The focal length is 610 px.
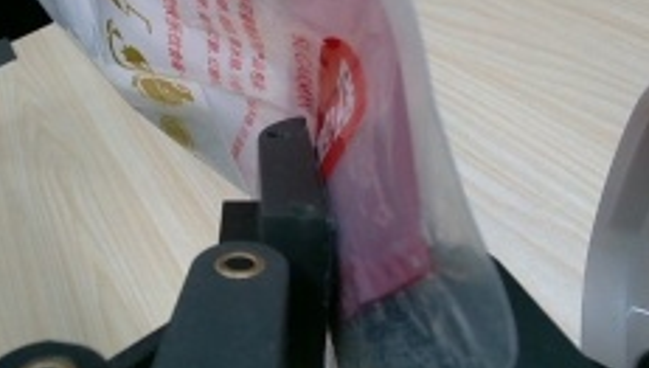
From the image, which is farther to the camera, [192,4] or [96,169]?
[96,169]

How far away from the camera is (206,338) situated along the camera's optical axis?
0.061m

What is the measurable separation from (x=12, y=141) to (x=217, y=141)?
1.091ft

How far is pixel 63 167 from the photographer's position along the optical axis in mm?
392

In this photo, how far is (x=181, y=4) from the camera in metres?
0.129

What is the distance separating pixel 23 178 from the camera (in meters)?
0.391

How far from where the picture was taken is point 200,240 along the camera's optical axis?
0.330 m

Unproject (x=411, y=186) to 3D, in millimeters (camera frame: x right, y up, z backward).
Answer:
(9, 0, -70)

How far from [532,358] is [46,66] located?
1.662 ft

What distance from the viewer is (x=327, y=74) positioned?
97mm

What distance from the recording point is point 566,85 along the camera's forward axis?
37.0 cm

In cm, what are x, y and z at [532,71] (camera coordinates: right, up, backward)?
(12.5, 6.9, -38.2)

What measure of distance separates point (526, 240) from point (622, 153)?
0.171 metres

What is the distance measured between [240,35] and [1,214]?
31.6 centimetres

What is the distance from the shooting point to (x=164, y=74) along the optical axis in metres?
0.151

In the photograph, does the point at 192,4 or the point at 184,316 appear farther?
the point at 192,4

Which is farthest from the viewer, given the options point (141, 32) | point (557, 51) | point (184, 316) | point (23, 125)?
point (23, 125)

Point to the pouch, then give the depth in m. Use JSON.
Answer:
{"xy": [228, 4], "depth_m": 0.117}
